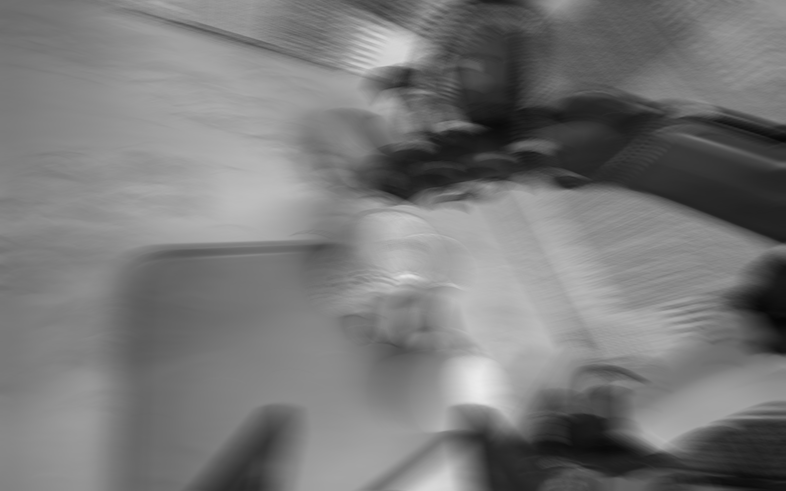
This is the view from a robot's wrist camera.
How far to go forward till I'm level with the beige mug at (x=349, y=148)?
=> 318 millimetres
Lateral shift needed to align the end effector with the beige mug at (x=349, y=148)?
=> left 33 millimetres
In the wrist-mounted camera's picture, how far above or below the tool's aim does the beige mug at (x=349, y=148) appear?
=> up 21 millimetres
